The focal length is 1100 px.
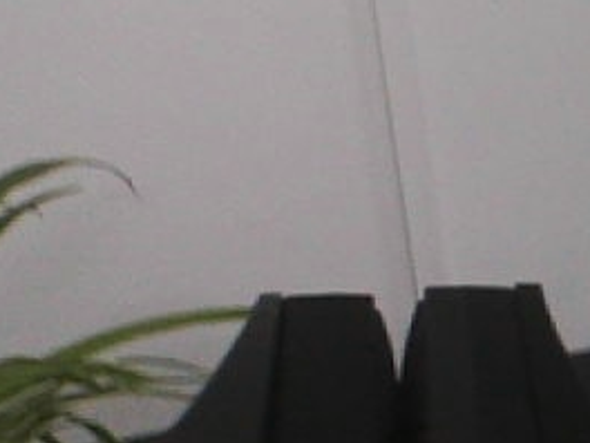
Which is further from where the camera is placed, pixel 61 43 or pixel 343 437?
pixel 61 43

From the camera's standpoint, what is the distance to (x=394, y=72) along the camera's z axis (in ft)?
2.81

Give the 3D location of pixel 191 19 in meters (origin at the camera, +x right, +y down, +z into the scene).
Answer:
(-0.079, -0.153, 0.834)

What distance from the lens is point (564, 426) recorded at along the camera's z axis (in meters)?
0.09

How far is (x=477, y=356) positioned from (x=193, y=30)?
0.76m

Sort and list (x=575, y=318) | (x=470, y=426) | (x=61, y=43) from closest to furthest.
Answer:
(x=470, y=426) → (x=61, y=43) → (x=575, y=318)

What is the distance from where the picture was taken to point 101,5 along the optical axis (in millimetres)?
827

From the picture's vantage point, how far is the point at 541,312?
11.1cm

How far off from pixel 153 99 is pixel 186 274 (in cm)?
14.6

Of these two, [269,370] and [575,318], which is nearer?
[269,370]

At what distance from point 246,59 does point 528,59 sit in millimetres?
224

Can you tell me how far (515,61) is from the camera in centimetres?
85.8

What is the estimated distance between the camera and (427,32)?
847 mm

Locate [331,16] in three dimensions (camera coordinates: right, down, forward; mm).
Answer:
(28, -157, 838)

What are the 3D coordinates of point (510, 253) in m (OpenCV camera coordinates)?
(0.180, 0.028, 0.913)

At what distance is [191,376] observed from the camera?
2.895 ft

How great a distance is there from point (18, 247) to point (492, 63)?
0.40 meters

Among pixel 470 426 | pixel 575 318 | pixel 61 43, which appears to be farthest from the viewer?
pixel 575 318

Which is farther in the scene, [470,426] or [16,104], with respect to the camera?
[16,104]

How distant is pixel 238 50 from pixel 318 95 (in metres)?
0.07

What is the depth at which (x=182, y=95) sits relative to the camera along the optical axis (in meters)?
0.85

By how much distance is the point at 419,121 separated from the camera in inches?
34.27

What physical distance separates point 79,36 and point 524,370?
77.1 cm
